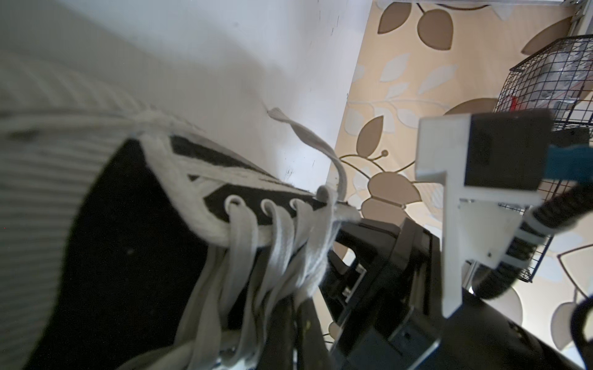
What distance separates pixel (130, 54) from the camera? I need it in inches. 2.5 in
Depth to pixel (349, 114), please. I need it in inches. 22.4 in
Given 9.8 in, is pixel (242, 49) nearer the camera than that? Yes
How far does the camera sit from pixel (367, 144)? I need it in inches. 22.1 in
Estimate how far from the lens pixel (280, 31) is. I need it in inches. 5.9 in
